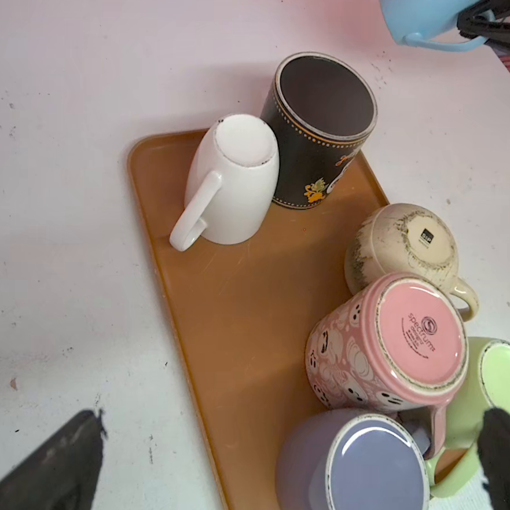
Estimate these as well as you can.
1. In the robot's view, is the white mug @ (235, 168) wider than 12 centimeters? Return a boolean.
False
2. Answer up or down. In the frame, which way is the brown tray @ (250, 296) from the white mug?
down
